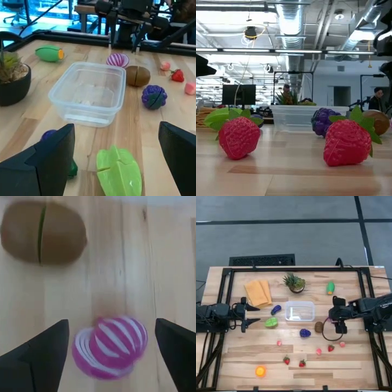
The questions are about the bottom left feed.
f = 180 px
Up-down offset from the TCP line to the brown kiwi at (42,233), per the wrist camera in centimetres? Format: JSON Use signs: + is up.
Answer:
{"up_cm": 5.3}
fingertips to the brown kiwi at (42,233), forward component along the gripper's axis only in centimetres? Format: JSON
Answer:
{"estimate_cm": 3.6}
do i go right to grab the brown kiwi at (42,233)? Format: JSON
Answer:
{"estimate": false}
